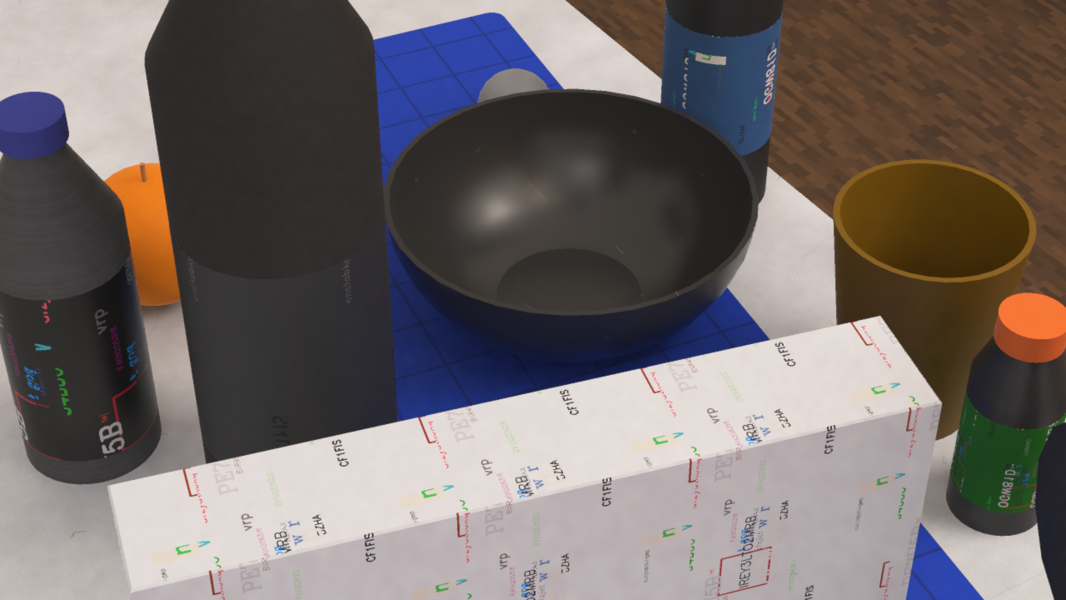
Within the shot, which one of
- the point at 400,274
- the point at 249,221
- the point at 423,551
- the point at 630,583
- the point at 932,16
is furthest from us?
the point at 932,16

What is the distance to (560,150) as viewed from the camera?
1027 millimetres

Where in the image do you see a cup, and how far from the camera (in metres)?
[935,242], 0.916 metres

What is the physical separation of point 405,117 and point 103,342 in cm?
31.9

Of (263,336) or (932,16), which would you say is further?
(932,16)

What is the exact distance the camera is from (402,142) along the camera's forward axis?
1096 millimetres

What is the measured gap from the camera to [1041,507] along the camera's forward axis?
715mm

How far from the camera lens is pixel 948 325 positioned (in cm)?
84.9

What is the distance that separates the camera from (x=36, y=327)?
0.83m

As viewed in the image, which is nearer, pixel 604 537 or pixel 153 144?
pixel 604 537

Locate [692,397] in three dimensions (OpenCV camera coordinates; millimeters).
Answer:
(55, 34, 666)

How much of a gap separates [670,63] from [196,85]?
1.149ft

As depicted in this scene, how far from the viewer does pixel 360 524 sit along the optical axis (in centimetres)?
62.0

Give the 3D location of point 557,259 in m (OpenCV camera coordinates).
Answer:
(0.013, -0.021, 1.008)

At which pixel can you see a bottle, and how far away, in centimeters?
(69, 305), 82.2 centimeters

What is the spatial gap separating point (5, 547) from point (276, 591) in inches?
11.21

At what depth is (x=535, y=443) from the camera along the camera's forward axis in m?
0.65

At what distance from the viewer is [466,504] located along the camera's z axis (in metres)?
0.63

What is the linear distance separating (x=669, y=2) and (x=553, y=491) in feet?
1.36
